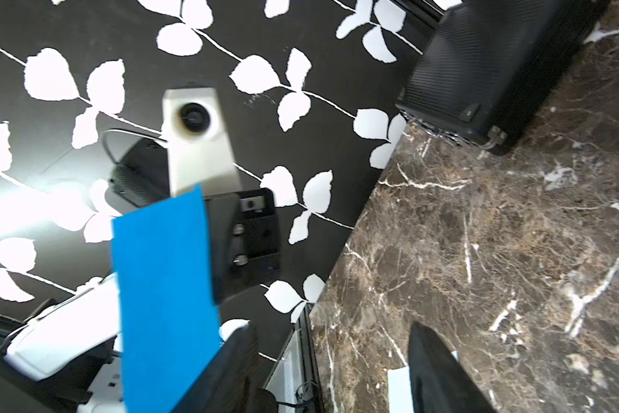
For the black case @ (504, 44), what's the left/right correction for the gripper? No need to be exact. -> Right by 22cm.
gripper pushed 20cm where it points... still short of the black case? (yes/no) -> Yes.
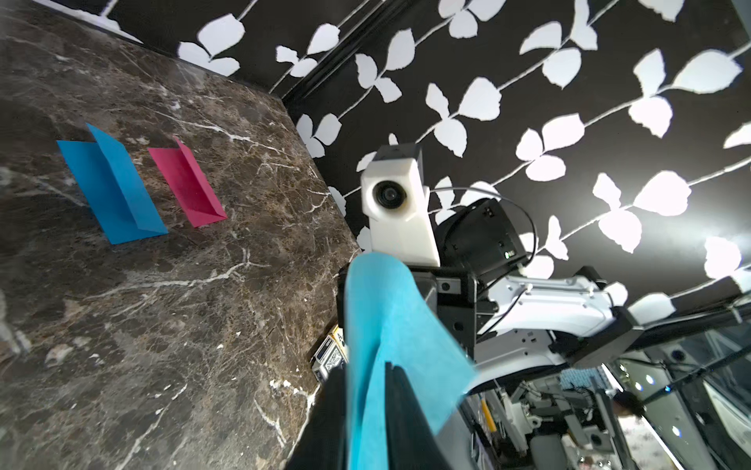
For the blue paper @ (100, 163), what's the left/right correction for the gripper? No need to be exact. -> Left by 31cm.
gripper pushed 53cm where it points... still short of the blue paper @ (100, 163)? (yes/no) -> No.
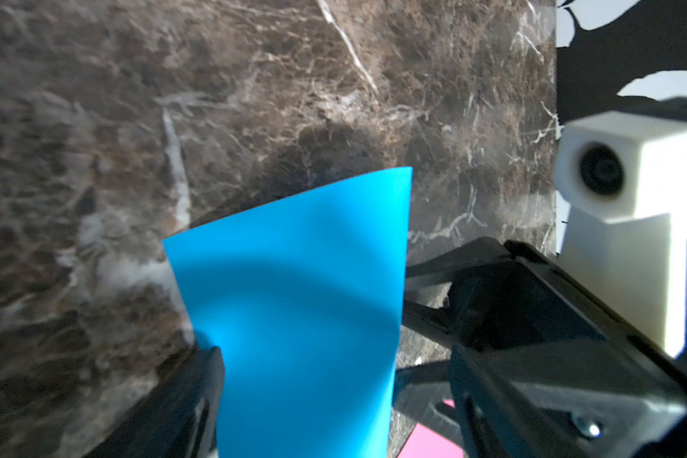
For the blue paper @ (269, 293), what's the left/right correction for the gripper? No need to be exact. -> Left by 2cm.
